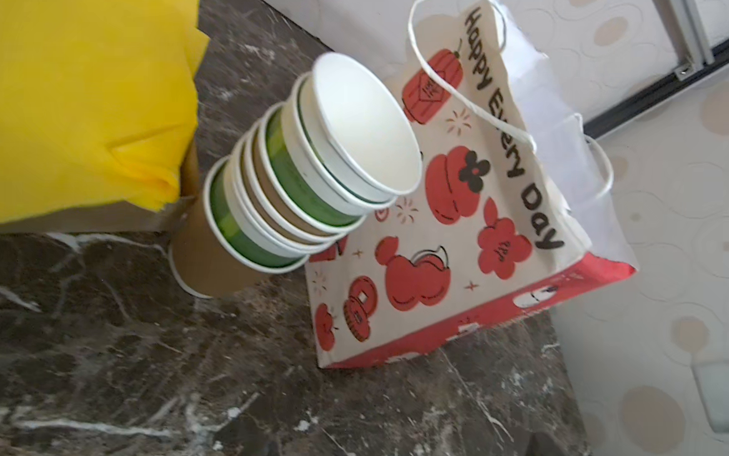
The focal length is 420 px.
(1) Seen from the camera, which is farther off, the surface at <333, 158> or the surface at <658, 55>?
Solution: The surface at <658, 55>
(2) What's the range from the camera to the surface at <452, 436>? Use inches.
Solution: Approx. 19.0 inches
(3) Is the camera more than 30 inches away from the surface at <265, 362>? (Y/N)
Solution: N
